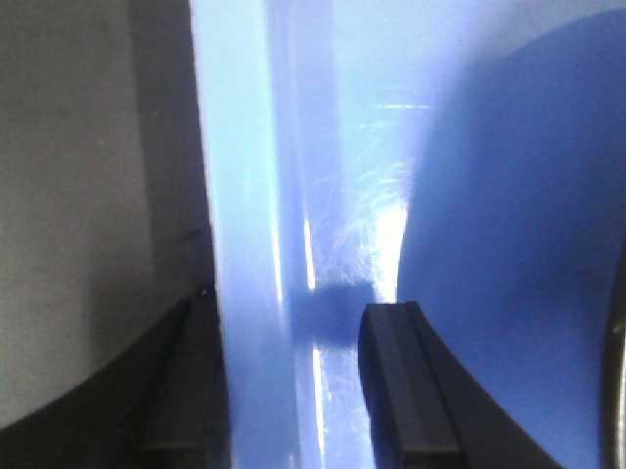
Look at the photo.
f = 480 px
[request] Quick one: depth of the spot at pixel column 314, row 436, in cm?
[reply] Roughly 14.2 cm
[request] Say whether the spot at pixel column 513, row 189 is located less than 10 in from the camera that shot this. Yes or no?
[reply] Yes
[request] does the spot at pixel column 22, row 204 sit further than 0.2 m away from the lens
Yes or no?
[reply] No
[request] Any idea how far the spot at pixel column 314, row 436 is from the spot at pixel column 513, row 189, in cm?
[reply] Roughly 9.3 cm
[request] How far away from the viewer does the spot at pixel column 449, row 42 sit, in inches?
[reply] Roughly 5.5 in
